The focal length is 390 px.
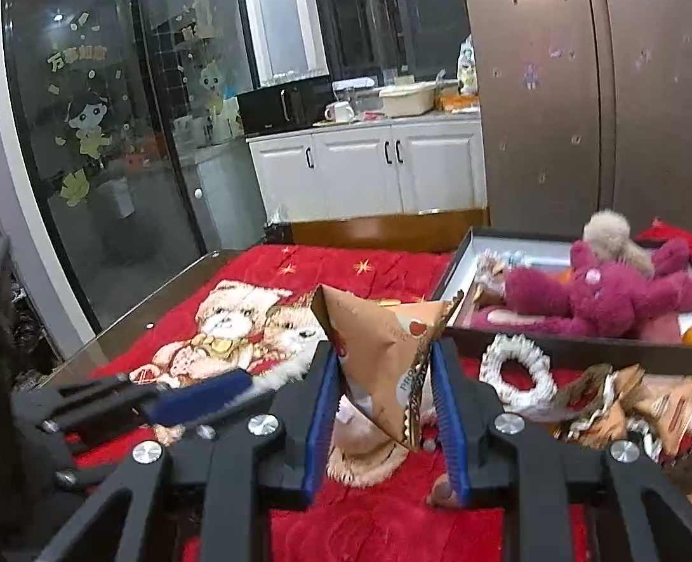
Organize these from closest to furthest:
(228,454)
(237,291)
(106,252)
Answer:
(228,454), (237,291), (106,252)

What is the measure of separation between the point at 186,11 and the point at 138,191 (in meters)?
1.02

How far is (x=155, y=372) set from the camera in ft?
1.43

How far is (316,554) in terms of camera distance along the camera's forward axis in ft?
0.74

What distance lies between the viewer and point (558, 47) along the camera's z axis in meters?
0.85

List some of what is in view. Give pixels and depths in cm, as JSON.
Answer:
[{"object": "table", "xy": [397, 542], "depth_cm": 22.5}, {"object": "snack packet", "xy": [391, 364], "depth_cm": 11.2}]

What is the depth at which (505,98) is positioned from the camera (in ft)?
3.35

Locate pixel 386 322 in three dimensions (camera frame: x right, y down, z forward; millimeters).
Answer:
(12, 12, 115)

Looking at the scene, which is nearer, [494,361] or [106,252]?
[494,361]

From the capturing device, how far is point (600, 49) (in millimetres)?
787

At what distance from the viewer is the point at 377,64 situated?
1.96 m

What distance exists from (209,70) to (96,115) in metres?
0.76

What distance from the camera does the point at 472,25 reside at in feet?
3.09

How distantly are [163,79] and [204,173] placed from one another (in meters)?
0.58

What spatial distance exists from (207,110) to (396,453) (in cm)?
212.6

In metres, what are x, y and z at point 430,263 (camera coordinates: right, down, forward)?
(0.117, -0.023, 0.534)

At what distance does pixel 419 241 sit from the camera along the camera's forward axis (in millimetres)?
706

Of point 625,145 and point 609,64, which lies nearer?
point 609,64
